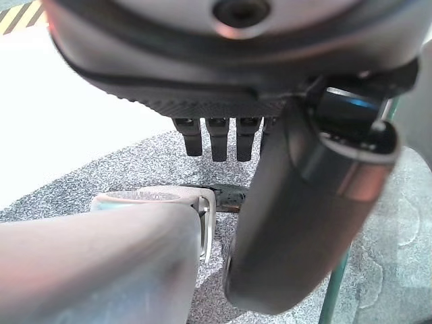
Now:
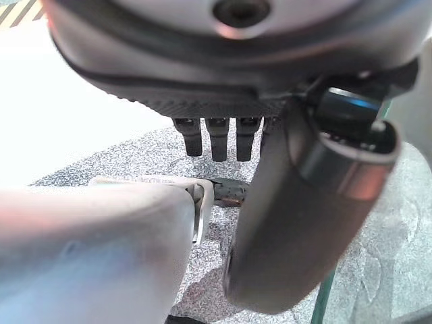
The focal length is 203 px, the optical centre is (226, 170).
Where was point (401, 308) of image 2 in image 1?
[405, 311]
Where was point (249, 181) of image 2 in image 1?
[248, 186]
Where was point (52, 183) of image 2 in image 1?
[50, 193]
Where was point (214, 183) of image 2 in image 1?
[215, 191]
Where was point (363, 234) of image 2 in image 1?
[365, 237]
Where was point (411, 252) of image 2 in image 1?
[414, 255]
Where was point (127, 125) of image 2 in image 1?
[125, 132]
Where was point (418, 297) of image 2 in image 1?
[422, 300]
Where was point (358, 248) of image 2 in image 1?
[360, 252]
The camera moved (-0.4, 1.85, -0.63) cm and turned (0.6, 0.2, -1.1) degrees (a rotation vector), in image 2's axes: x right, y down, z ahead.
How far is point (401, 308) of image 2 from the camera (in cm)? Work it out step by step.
Match in image 1: (405, 311)
Lens distortion: small
With the camera's turn undone = (405, 311) rotated by (-0.6, -0.2, 1.1) degrees = (402, 317)
Disparity in y = 317 - 308 = 9 px, too small to triangulate
Depth: about 47.8 cm
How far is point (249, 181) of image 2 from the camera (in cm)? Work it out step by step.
Match in image 1: (248, 186)
Lens distortion: small
With the camera's turn undone = (248, 186) rotated by (-0.6, -0.2, 1.1) degrees = (247, 189)
Disparity in y = 189 - 181 = 8 px, too small to triangulate
Depth: about 49.7 cm
